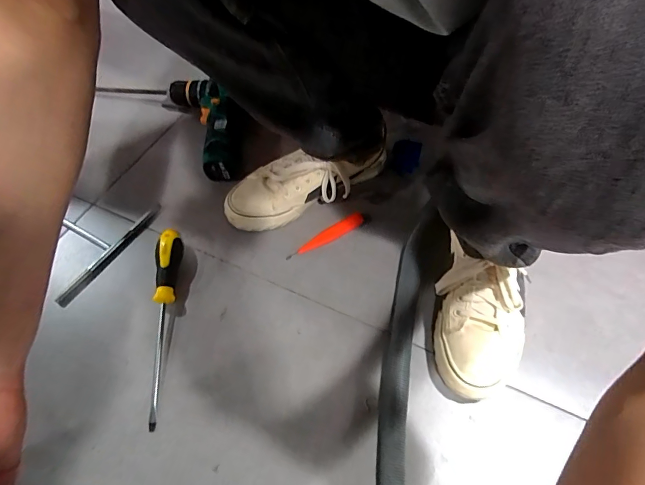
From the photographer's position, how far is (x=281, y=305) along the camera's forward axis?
0.522 metres

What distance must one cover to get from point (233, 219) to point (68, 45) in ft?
1.041

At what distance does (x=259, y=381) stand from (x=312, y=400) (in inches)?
2.60

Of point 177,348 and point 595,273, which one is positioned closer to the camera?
point 177,348

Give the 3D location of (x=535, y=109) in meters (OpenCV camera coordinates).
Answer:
(0.079, -0.049, 0.147)

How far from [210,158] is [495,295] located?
436 mm

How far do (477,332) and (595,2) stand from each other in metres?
0.386

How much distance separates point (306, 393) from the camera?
1.511 feet

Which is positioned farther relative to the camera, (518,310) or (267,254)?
(267,254)

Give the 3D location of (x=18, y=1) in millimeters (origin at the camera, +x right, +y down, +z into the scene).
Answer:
(-181, -143, 235)

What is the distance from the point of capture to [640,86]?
126mm

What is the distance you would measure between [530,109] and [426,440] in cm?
39.3

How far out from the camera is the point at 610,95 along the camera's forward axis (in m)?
0.132

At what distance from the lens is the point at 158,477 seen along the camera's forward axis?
408 mm

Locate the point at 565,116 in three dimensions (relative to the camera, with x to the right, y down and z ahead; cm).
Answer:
(8.7, -4.5, 14.2)

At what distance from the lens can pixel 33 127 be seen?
24.6 cm

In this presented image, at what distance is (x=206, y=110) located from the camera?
0.665 m

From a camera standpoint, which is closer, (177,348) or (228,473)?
(228,473)

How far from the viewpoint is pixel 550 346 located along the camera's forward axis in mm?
495

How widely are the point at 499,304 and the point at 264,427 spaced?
30.3cm

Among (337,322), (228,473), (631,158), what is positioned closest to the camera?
(631,158)

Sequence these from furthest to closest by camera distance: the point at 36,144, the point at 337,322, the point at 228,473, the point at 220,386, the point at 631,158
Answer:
the point at 337,322
the point at 220,386
the point at 228,473
the point at 36,144
the point at 631,158

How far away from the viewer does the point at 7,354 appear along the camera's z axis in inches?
9.05
